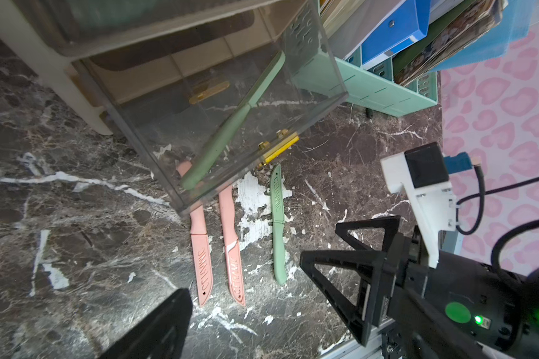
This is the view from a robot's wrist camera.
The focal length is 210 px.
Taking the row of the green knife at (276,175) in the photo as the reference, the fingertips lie below it.
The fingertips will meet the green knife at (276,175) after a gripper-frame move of 2.6 cm left, 5.3 cm down and 23.4 cm forward.
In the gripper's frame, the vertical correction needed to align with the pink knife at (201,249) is 10.4 cm down.
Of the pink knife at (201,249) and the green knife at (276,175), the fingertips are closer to the pink knife.
